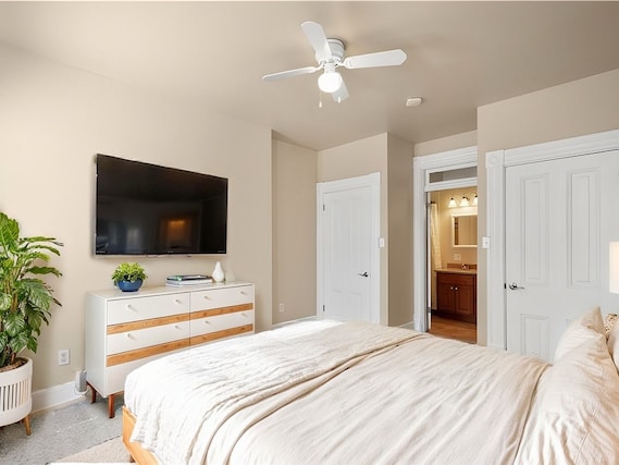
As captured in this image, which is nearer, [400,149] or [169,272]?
[169,272]

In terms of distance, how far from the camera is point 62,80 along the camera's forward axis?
258 centimetres

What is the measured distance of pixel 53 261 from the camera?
2.52 meters

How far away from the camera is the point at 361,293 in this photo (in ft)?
15.2

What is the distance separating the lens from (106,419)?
2.34m

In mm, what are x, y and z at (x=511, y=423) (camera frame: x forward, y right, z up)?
(1128, 653, -615)

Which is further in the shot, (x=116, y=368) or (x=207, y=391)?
(x=116, y=368)

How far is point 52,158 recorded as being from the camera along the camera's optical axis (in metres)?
2.53

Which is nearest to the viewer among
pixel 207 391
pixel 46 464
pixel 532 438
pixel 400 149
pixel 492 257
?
pixel 532 438

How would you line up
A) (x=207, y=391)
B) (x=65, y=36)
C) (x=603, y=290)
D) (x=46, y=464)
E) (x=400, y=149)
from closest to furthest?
(x=207, y=391)
(x=46, y=464)
(x=65, y=36)
(x=603, y=290)
(x=400, y=149)

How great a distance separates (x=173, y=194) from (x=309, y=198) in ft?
7.50

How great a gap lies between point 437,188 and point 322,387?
3.83 meters

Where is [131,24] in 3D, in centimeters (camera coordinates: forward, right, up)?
(214, -115, 134)

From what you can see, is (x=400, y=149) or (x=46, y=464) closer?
(x=46, y=464)

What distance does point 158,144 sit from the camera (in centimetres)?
313

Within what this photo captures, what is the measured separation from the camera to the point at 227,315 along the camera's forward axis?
3.10 metres

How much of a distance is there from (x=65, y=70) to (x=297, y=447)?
3118 mm

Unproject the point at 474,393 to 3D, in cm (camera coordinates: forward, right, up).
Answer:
(136, 65, -63)

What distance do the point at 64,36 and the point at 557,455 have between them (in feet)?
10.7

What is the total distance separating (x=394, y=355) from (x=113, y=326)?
1915mm

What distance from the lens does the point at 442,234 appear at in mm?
6339

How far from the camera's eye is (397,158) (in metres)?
4.56

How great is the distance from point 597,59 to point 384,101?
63.9 inches
